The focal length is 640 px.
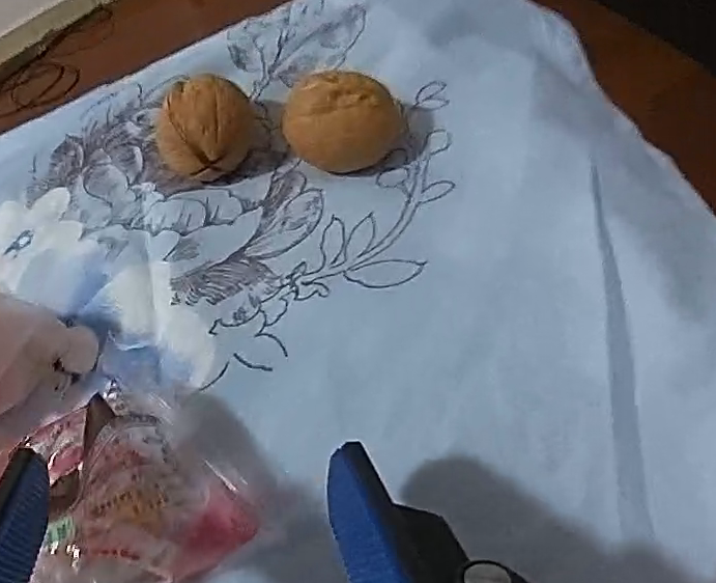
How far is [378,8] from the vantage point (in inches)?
9.32

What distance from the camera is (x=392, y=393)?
158mm

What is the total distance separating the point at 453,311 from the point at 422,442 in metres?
0.037

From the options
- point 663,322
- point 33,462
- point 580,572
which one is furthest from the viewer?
point 663,322

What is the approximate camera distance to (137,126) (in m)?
0.232

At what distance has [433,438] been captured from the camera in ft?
0.486

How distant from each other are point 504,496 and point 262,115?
15.7 cm

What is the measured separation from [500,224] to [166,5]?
1508 mm

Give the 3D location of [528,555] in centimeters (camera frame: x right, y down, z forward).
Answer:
(4.0, 5.5, 12.7)

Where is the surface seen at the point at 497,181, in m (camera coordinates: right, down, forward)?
(0.043, -0.033, 0.188)

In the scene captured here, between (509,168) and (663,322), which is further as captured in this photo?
(509,168)

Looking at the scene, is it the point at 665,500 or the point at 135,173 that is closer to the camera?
the point at 665,500

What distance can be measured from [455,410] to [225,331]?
69 mm

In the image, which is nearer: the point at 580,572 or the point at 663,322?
the point at 580,572

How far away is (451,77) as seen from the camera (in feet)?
0.710

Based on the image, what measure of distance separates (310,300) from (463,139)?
73 mm

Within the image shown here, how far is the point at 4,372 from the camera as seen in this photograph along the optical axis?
16.4 cm

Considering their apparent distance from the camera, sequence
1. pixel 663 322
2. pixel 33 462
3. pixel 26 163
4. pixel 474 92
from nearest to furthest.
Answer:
pixel 33 462, pixel 663 322, pixel 474 92, pixel 26 163

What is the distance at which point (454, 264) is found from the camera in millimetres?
176

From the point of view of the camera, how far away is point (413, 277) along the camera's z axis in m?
0.177

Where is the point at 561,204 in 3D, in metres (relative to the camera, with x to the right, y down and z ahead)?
(0.059, -0.024, 0.176)

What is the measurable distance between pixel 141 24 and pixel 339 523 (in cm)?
153.4

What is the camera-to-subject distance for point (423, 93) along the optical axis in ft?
0.703
